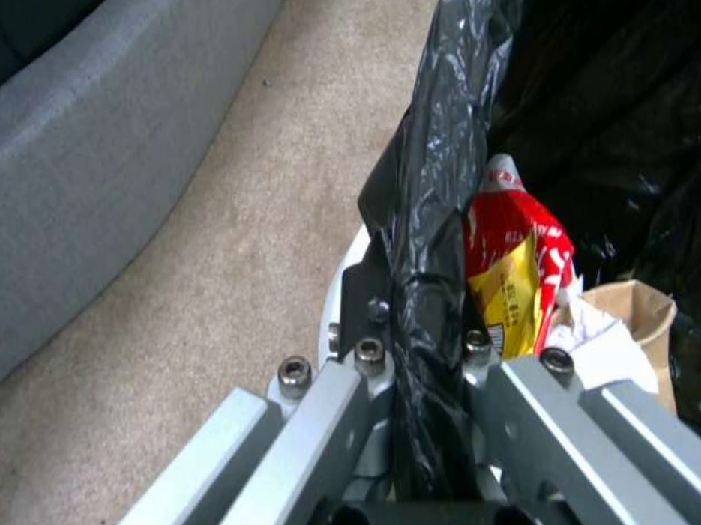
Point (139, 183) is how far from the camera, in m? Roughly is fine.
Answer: 0.38 metres
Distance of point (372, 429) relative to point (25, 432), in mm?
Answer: 423 millimetres
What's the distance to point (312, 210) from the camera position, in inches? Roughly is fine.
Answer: 18 inches
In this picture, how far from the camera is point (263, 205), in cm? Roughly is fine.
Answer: 46 centimetres
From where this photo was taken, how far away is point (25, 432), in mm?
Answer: 355 millimetres
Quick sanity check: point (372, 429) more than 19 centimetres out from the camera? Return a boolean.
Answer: false
